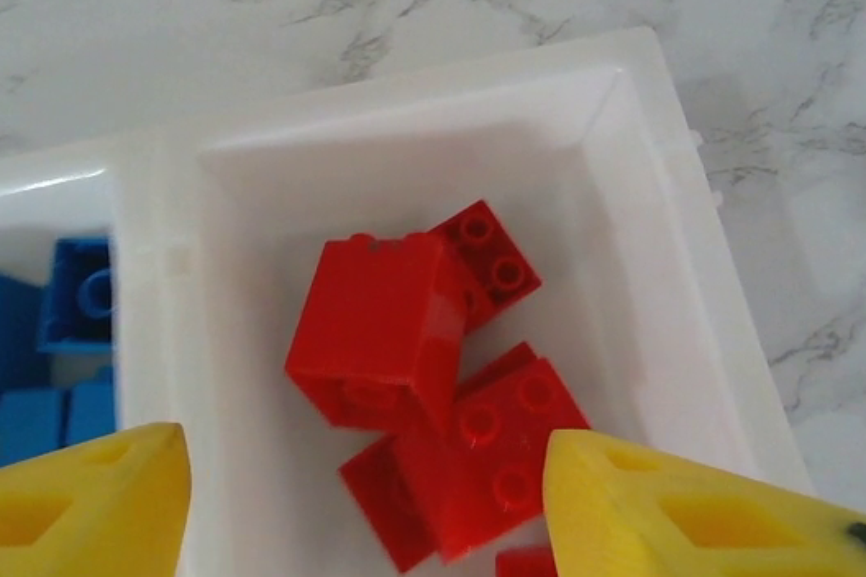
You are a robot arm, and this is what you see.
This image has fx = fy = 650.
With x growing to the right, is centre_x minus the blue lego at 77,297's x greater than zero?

yes

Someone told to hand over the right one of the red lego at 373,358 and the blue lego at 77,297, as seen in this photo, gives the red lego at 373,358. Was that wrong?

no

